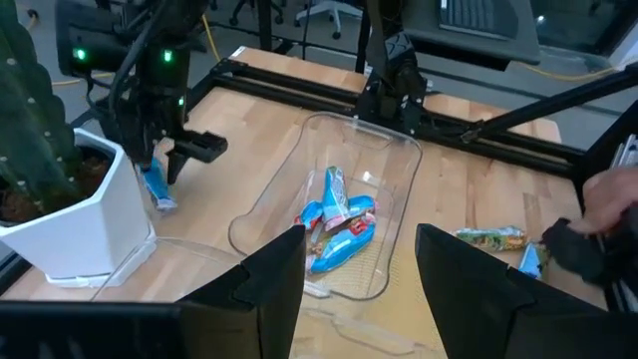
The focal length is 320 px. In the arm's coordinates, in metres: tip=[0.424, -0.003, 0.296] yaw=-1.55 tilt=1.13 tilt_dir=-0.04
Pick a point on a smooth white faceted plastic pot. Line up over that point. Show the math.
Smooth white faceted plastic pot: at (75, 213)
Going straight down, the gripper lands: below the image
Offset right in the image ≈ -0.222 m
Offset up in the image ≈ 0.126 m
Image right, in the arm's axes = (cos(yaw), sin(yaw)) = (cos(-1.55), sin(-1.55)) = (0.021, -1.000)
Image up, in the arm's axes = (-sin(yaw), cos(yaw)) = (1.000, 0.021)
Move = offset right × image right + offset up × image up = -0.222 × (0.021, -1.000) + 0.126 × (1.000, 0.021) = (0.121, 0.225) m
Target = tip + move = (0.424, -0.003) + (0.121, 0.225) = (0.545, 0.222) m
Distance to move = √(0.121² + 0.225²) = 0.255 m
Lined up before moving (within 0.02 m)? 0.255 ≥ 0.02, so no
